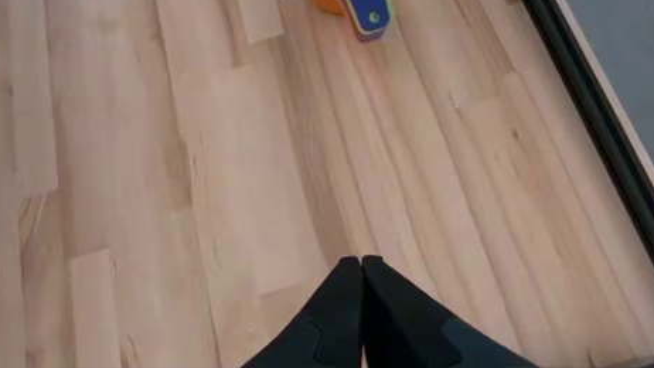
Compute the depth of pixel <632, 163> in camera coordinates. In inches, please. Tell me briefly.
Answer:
Around 16.3 inches.
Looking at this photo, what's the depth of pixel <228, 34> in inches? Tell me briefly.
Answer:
Estimated at 20.2 inches.
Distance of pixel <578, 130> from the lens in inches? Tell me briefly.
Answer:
That's 17.4 inches.
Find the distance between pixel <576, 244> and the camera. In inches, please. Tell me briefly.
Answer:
About 16.1 inches.
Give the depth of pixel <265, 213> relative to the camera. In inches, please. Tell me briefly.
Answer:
17.5 inches from the camera.
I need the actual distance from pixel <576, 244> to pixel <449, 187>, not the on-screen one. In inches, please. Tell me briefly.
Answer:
Looks like 4.8 inches.
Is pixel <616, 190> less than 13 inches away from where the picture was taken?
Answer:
Nope
